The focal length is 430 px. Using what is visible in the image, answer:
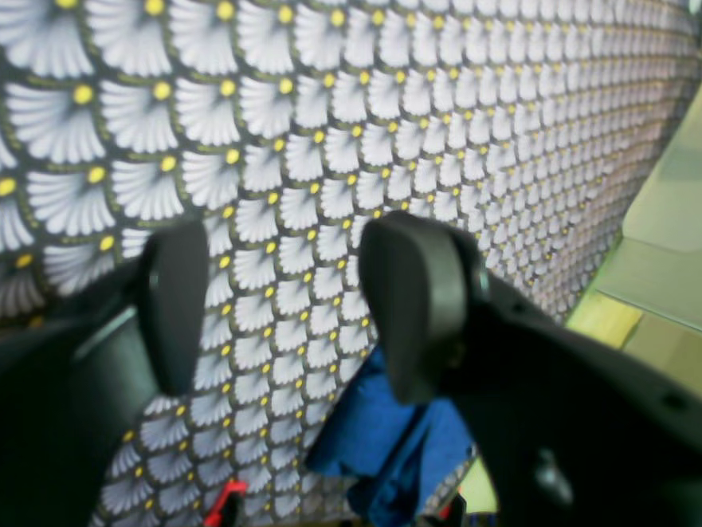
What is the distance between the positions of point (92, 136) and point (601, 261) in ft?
2.435

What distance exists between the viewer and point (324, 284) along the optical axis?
27.0cm

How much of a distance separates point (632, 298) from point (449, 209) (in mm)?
541

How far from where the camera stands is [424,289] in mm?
88

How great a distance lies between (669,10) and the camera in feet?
1.575

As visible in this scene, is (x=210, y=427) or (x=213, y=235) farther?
(x=210, y=427)

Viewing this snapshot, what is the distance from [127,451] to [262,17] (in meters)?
0.212

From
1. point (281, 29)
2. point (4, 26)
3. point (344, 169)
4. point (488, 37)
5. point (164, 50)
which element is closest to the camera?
point (4, 26)

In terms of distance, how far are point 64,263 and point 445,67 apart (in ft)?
0.759

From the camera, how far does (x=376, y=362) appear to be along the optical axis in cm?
33.6

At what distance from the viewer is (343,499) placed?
405mm

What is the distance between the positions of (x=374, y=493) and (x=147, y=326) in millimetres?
341

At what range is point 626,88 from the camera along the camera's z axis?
1.603 ft

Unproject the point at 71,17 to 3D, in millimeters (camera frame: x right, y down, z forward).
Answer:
(-88, -77, 126)

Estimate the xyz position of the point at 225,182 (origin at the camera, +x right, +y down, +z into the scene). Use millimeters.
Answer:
(-56, -36, 188)

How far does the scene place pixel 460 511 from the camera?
66.8 cm

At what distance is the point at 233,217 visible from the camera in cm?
19.9

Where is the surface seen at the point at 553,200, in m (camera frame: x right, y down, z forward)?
(0.209, -0.066, 0.478)

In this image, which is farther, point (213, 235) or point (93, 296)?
point (213, 235)

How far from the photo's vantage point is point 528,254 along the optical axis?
0.495 metres

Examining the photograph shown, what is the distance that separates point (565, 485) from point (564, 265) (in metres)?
0.573

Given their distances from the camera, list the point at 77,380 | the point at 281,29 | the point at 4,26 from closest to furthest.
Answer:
1. the point at 77,380
2. the point at 4,26
3. the point at 281,29

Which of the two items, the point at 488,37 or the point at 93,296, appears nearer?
the point at 93,296
